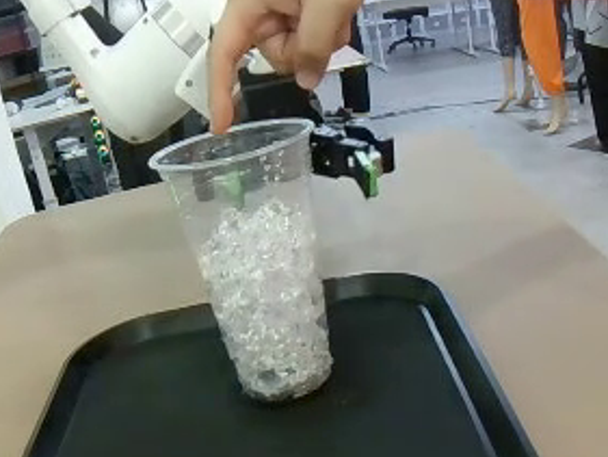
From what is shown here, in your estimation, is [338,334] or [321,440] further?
[338,334]

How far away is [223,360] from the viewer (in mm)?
490

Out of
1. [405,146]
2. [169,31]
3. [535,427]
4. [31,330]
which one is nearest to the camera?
[535,427]

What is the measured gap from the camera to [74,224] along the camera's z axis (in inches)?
35.41

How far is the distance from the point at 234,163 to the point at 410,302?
18.5 cm

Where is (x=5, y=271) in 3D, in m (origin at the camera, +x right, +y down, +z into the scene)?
(-0.312, 0.042, 0.785)

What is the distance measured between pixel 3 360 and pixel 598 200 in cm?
293.5

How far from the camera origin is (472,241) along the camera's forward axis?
0.60 m

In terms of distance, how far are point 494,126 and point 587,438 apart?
4.29 m

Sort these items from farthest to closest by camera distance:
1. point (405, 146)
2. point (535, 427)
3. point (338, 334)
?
point (405, 146) > point (338, 334) > point (535, 427)

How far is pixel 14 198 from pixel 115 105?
140.4cm

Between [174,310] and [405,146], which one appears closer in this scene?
[174,310]

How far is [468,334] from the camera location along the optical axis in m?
0.43

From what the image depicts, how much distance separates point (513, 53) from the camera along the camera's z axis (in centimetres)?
467.9

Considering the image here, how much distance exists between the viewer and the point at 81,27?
2.361 feet

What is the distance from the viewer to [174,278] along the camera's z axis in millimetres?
660

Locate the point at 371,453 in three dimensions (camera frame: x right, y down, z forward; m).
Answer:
(0.033, 0.107, 0.365)

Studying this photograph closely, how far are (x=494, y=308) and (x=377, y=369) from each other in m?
0.10

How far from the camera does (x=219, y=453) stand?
39.3 centimetres

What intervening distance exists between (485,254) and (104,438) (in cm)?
30.0

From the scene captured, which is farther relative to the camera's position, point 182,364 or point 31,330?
point 31,330

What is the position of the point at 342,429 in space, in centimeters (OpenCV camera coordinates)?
(2.0, 10.2, 39.1)

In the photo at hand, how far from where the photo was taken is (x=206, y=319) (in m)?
0.54
